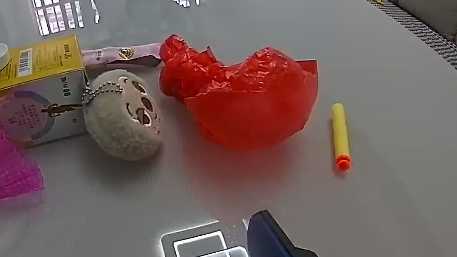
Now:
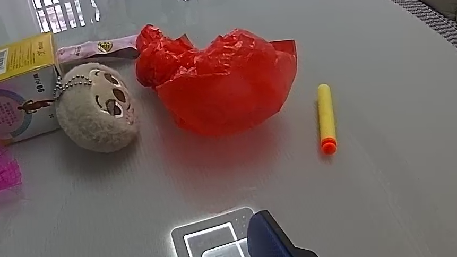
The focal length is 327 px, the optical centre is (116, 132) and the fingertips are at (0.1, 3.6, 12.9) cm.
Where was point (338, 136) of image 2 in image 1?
[351, 154]
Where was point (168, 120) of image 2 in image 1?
[192, 131]
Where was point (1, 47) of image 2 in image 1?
[24, 47]
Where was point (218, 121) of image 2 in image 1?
[246, 136]
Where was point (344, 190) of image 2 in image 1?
[354, 205]
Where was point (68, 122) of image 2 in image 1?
[98, 128]
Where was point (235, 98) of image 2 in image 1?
[263, 114]
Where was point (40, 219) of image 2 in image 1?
[63, 225]
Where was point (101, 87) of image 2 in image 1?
[131, 95]
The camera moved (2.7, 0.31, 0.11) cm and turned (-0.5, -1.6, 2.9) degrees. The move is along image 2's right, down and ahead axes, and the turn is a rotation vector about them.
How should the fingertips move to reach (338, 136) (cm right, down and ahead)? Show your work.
Match in image 1: (351, 154)
Lens distortion: too large to triangulate
Depth by eye ~ 22.4 cm
Right of the camera ~ 18.2 cm
Down from the camera ~ 0.3 cm
From the fingertips = (right, down, depth) - fingertips = (18.2, 0.3, 22.4) - (0.1, 3.6, 12.9) = (18.1, -3.3, 9.5) cm
Between the fingers? no
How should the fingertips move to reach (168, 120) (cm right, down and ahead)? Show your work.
Match in image 1: (192, 131)
Lens distortion: small
With the camera's turn undone = (192, 131) rotated by (0.5, 1.6, -2.9) degrees = (201, 124)
Disparity in x = 201 - 168 = 33 px
Pixels from centre = 201 - 116 = 85 px
Depth = (focal length * move right - pixels from centre * move ahead) / disparity = (327 * 2.7 - 85 * 0.11) / 33 = (882.9 - 9.35) / 33 = 873.55 / 33 = 26.5 cm
Right of the camera = (x - centre x) * depth / focal length = (168 - 116) * 26.5 / 327 = 4.2 cm
Down from the camera = (y - centre y) * depth / focal length = (120 - 132) * 26.5 / 327 = -1.0 cm
From the fingertips = (right, down, depth) - fingertips = (4.2, -1.0, 26.5) - (0.1, 3.6, 12.9) = (4.1, -4.6, 13.6) cm
Between the fingers? no
